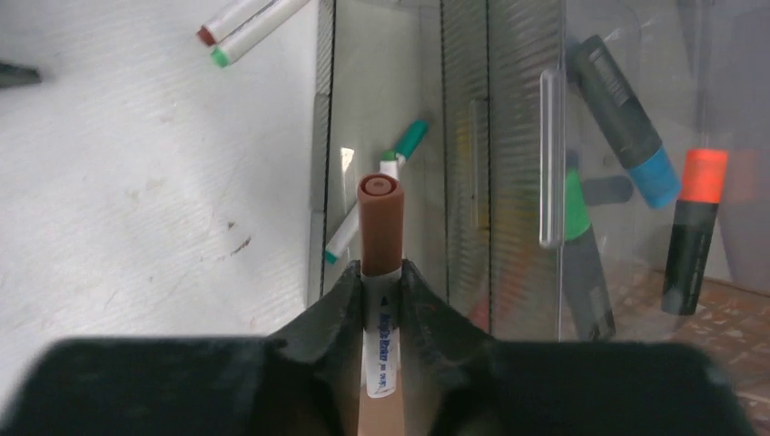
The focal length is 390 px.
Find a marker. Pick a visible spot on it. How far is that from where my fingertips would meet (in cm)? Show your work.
Where the fingertips would meet: at (382, 268), depth ≈ 14.9 cm
Marker: at (698, 197), depth ≈ 23.4 cm
Forward = object depth - fingertip depth = 23.4 - 14.9 = 8.5 cm
Right of the fingertips ≈ 19.0 cm
Down from the fingertips ≈ -3.2 cm
Distance = √(forward² + right² + down²) = √(8.5² + 19.0² + (-3.2)²) = 21.1 cm
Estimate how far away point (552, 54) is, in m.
0.152
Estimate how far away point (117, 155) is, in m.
0.241
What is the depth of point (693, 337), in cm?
26.0
